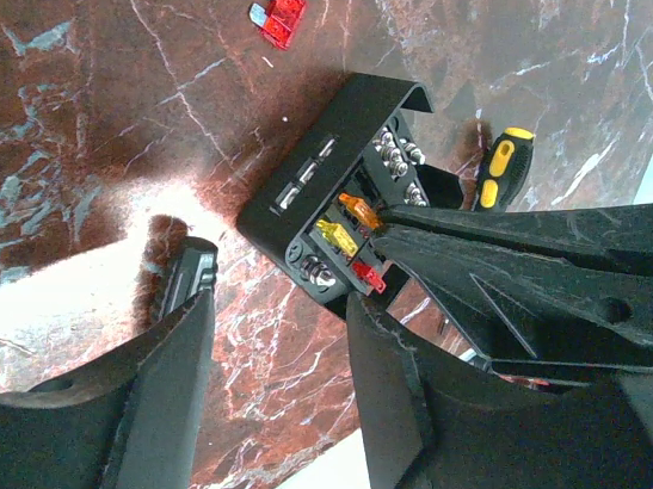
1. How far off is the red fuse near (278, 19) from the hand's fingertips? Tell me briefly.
About 9.5 centimetres straight-line.
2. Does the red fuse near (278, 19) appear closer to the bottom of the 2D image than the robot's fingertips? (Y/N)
N.
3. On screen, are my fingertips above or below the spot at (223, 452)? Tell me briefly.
In the image, the fingertips are above the spot at (223, 452).
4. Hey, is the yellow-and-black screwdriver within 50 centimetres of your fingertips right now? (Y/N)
Y
